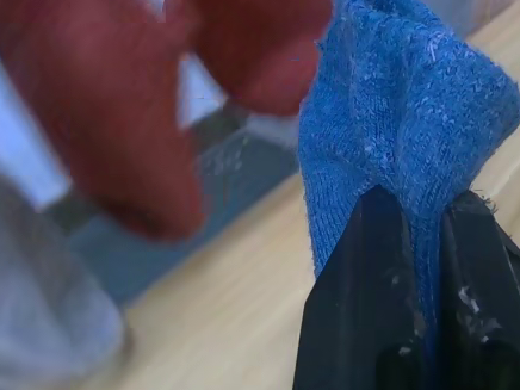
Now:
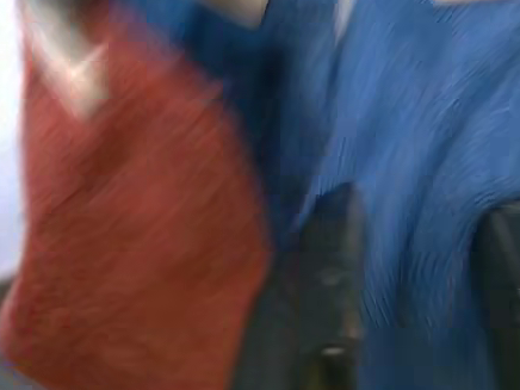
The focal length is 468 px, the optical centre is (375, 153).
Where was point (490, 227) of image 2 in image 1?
on the gripper
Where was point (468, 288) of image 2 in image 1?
on the gripper
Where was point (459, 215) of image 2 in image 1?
moved
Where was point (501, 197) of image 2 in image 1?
moved
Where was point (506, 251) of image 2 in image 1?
on the gripper
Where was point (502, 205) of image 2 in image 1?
on the gripper
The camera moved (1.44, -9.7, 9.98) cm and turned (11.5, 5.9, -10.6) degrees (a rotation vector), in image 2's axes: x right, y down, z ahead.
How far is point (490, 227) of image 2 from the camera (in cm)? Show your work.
Same point in image 1: it moves with the camera, so can't triangulate
Depth ≈ 7.7 cm
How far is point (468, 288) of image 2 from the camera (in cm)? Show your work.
Same point in image 1: it moves with the camera, so can't triangulate
Depth ≈ 8.0 cm
